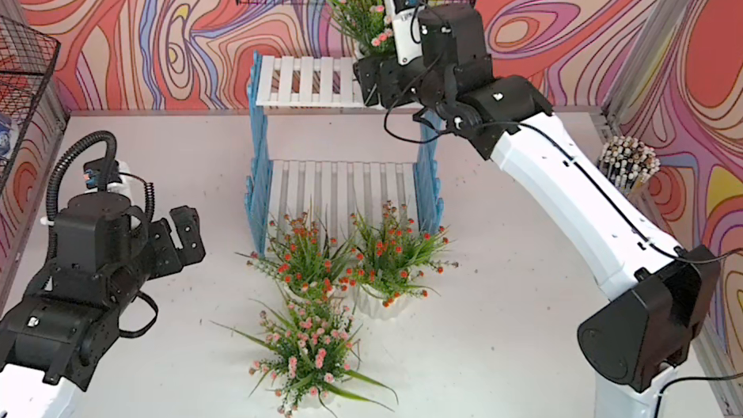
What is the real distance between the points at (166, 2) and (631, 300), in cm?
89.4
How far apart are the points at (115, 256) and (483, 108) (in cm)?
38.4
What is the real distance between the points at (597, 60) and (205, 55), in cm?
79.2
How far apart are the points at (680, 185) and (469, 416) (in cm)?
58.8
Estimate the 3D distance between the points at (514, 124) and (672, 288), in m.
0.208
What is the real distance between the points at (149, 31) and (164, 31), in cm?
2.7
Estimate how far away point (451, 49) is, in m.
0.605
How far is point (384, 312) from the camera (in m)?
0.910
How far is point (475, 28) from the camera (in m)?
0.601
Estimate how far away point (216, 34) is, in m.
1.119
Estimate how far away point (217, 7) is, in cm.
108.4
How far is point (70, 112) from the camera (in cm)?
125.2
